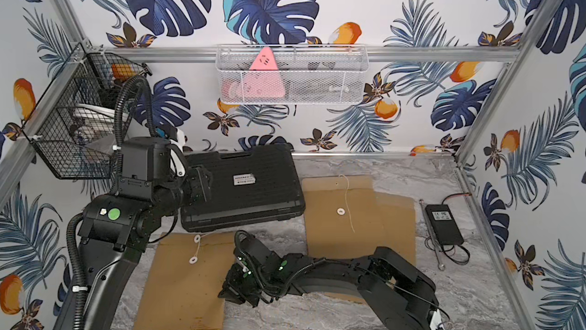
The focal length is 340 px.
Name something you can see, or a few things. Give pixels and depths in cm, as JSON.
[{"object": "pink triangular power strip", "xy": [263, 79], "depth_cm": 93.0}]
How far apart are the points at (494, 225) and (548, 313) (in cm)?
30.7
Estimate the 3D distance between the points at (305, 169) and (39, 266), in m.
0.805
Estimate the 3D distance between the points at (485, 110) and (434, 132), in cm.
17.2
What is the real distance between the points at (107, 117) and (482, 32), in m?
0.998
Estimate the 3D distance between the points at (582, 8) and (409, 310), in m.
0.810
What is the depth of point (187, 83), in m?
1.068
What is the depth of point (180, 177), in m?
0.595
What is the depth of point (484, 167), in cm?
114.8
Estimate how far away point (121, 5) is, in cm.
86.8
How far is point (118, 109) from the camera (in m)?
0.453
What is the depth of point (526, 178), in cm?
94.4
